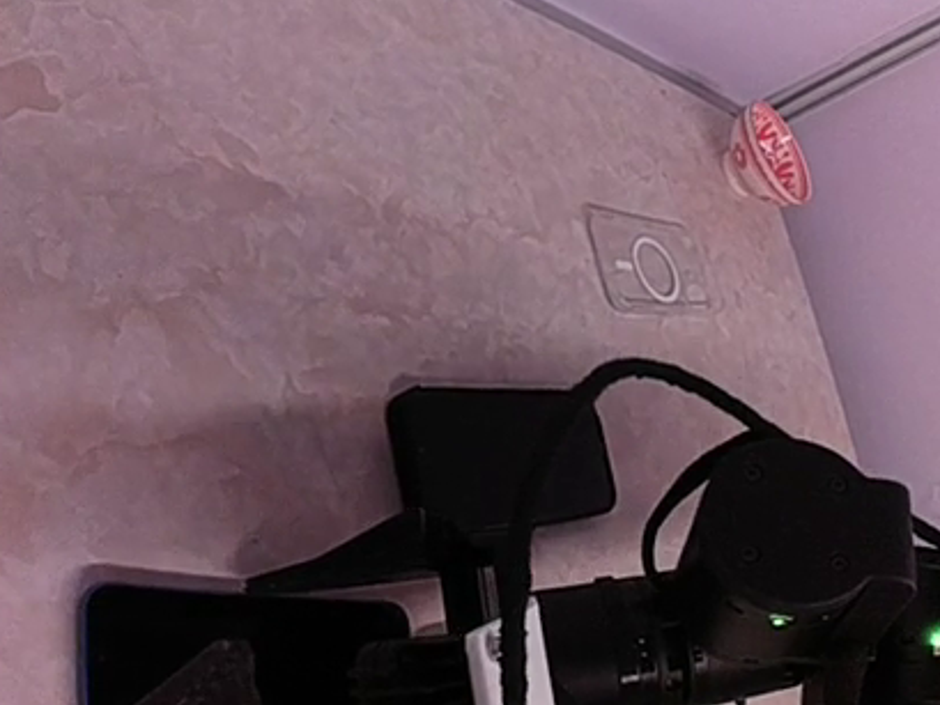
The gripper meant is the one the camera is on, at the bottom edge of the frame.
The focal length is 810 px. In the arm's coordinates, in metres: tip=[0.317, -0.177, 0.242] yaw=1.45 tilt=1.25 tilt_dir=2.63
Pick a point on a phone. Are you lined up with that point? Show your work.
Phone: at (143, 632)
Going straight down, the gripper lands at: (98, 698)
Error right in the image ~ 0.014 m
Error up in the image ~ 0.028 m
Image right, in the arm's axes = (cos(yaw), sin(yaw)) = (cos(1.45), sin(1.45)) = (0.121, 0.993)
Image up, in the arm's axes = (-sin(yaw), cos(yaw)) = (-0.993, 0.121)
Move = error right * image right + error up * image up = 0.014 * (0.121, 0.993) + 0.028 * (-0.993, 0.121) = (-0.026, 0.017) m
New position = tip + move = (0.317, -0.177) + (-0.026, 0.017) = (0.291, -0.160) m
Length of the move = sqrt((-0.026)**2 + 0.017**2) = 0.031 m
Lined up (within 0.02 m)? 0.031 >= 0.02, so no
